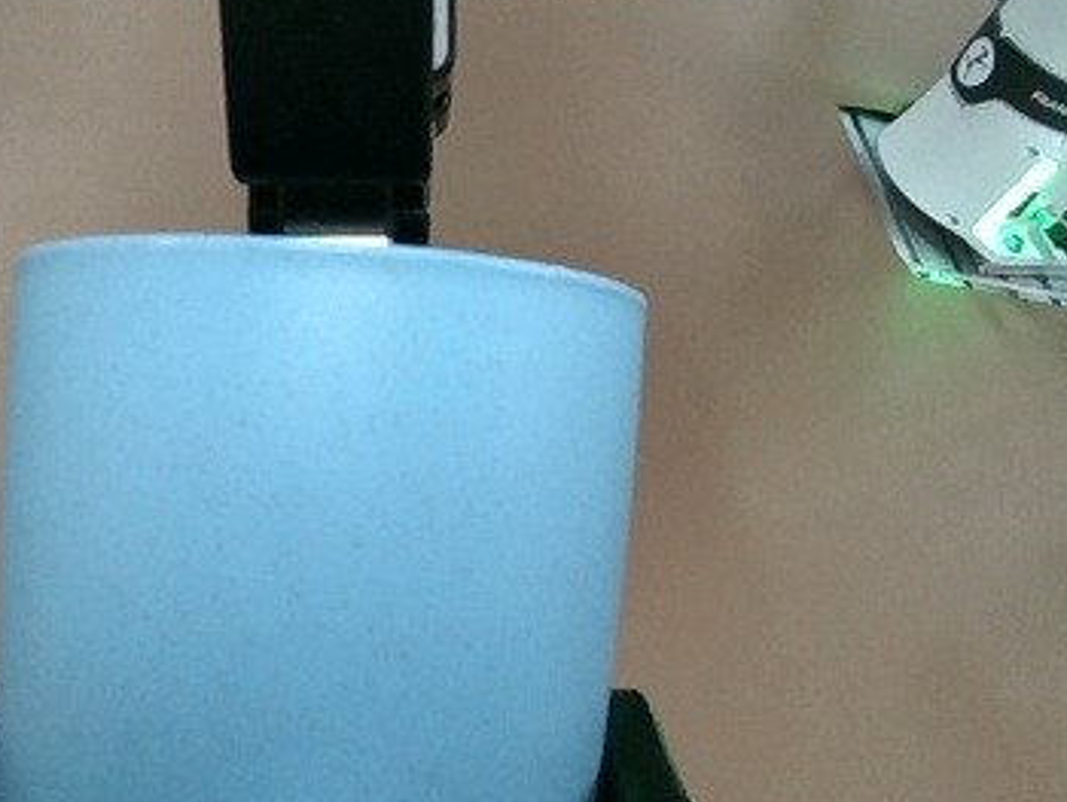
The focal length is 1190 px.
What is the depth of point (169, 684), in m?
0.113
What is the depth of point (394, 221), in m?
0.158
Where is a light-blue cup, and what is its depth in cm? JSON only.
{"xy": [321, 477], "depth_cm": 11.2}
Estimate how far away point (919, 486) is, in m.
0.720
